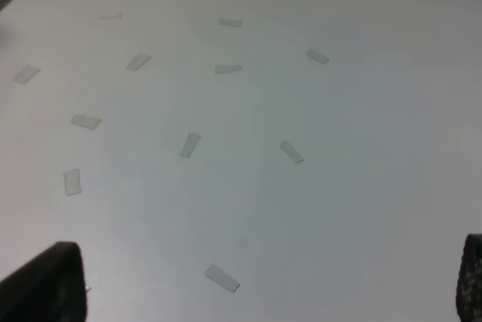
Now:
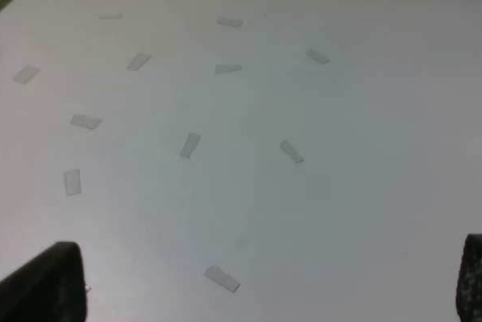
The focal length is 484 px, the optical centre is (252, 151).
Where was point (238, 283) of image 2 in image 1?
[238, 283]
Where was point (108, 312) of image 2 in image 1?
[107, 312]
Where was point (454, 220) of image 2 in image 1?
[454, 220]
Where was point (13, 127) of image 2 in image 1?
[13, 127]
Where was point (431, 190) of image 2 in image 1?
[431, 191]
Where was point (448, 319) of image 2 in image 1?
[447, 320]
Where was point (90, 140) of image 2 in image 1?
[90, 140]
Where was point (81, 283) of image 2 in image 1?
on the gripper
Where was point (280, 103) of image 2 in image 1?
[279, 103]
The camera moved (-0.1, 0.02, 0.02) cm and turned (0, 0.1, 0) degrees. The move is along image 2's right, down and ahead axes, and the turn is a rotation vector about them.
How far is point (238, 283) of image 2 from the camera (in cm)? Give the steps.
Match in image 1: (238, 283)
Lens distortion: small
Without the rotation = (238, 283) rotated by (0, -0.1, 0) degrees = (237, 283)
Disparity in x = 237 − 238 = -1 px, too small to triangulate
Depth ≈ 40.2 cm
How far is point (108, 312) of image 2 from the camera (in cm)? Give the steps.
Match in image 1: (107, 312)
Lens distortion: small
Without the rotation = (107, 312) rotated by (0, -0.1, 0) degrees = (106, 312)
Disparity in x = 106 − 108 = -2 px, too small to triangulate
Depth ≈ 39.4 cm
